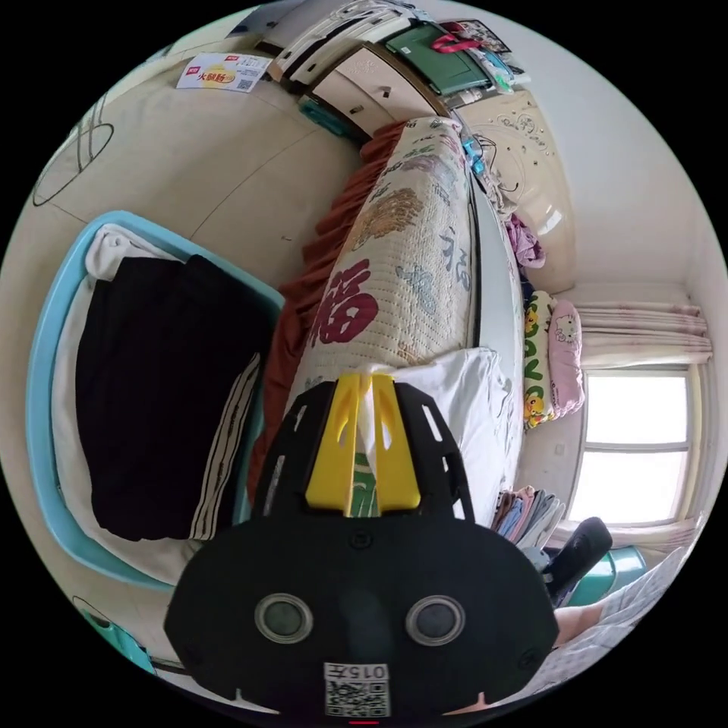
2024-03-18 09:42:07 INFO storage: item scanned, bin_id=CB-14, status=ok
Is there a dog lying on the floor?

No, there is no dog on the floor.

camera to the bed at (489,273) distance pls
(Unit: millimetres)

431

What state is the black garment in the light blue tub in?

Folded

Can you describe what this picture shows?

A black gripper with yellow fingertips is held over a patterned quilted cover in a bedroom, with a light blue tub of clothes on the floor and a bright window to the right.

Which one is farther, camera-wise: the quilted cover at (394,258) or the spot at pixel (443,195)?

spot at pixel (443,195)

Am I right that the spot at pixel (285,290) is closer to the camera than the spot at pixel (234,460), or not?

no

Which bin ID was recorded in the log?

The recorded bin ID was CB-14.

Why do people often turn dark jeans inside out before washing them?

Turning them inside out helps keep the outer color from fading.

